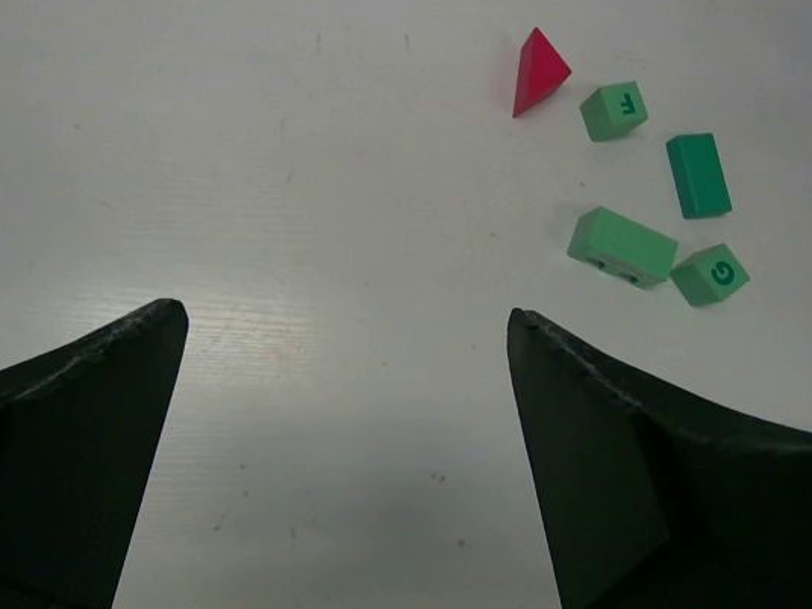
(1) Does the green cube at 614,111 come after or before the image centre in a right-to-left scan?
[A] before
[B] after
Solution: [A] before
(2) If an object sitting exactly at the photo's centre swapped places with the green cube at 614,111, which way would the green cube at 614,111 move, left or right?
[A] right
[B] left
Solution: [B] left
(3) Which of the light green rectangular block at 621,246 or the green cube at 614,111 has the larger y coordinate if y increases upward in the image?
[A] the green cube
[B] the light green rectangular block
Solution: [A] the green cube
